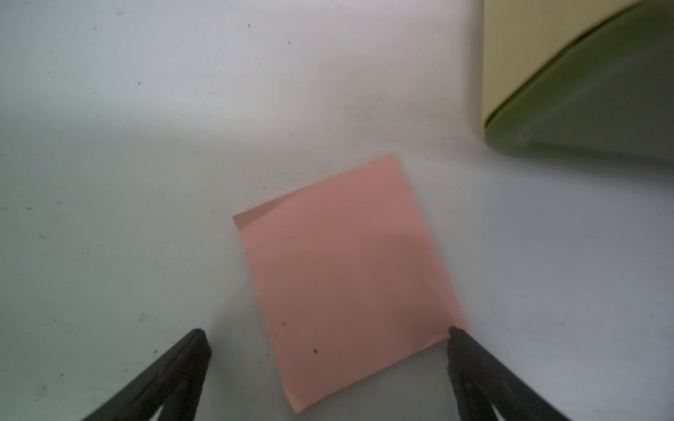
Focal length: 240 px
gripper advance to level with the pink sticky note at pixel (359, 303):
0.9 cm
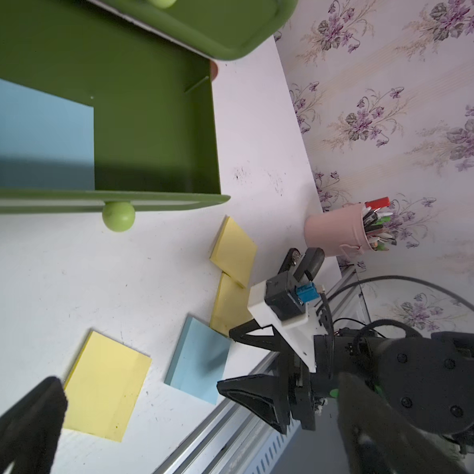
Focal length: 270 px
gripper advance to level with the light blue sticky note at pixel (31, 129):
13.8 cm
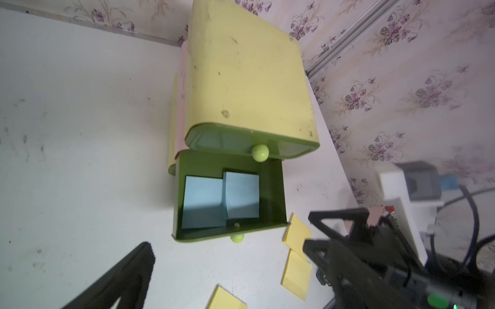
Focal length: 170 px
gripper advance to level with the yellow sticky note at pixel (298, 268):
20.1 cm
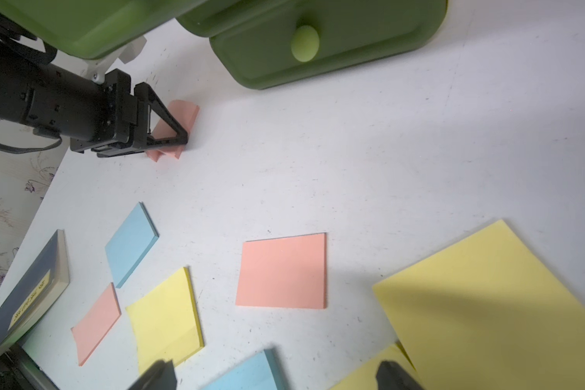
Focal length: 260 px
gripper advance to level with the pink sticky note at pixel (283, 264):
10.9 cm
